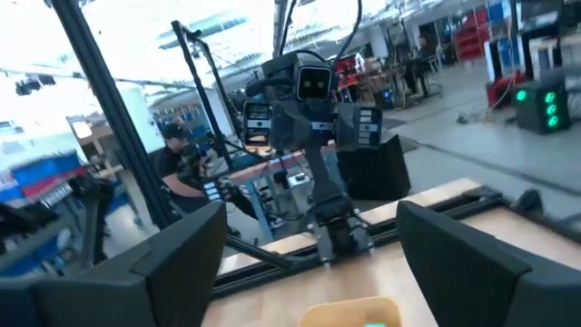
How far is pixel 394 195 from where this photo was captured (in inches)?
98.36

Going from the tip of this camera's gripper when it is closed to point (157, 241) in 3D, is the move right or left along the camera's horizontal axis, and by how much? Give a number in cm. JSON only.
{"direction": "left", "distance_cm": 4.2}

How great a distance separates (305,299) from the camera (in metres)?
0.585

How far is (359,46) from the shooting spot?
17.704 ft

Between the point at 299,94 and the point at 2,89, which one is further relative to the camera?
the point at 2,89

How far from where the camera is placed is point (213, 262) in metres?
0.088

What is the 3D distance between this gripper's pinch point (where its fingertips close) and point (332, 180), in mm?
554

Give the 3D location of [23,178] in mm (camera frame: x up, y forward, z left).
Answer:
(-188, 3099, 2855)

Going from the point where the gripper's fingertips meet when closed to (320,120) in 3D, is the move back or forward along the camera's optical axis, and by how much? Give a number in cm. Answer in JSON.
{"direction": "forward", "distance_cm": 30.6}

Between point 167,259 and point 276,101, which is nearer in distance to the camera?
point 167,259

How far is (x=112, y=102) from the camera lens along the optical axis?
0.589 m

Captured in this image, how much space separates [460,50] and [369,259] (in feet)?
19.716

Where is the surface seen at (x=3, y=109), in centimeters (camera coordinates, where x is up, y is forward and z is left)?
(62.2, 350.0, 346.1)

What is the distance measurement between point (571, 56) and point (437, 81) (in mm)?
2777

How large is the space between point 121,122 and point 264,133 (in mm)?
366

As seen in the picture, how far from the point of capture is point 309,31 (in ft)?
15.944

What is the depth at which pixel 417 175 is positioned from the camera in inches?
114.37

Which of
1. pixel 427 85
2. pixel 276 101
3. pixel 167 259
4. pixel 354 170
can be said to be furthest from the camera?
pixel 427 85

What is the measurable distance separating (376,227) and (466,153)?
287.4 cm

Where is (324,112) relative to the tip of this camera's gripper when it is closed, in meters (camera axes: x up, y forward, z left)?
(0.087, 0.303, -0.039)

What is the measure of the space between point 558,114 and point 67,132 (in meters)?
5.737

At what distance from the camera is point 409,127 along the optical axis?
479.4cm

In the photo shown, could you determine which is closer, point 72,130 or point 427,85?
point 72,130

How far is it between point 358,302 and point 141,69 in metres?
4.835

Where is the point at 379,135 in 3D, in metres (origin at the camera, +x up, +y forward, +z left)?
(0.037, 0.423, -0.130)

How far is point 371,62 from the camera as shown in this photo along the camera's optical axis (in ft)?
17.934

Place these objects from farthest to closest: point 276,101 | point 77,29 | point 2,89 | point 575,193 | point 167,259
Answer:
1. point 2,89
2. point 575,193
3. point 77,29
4. point 276,101
5. point 167,259
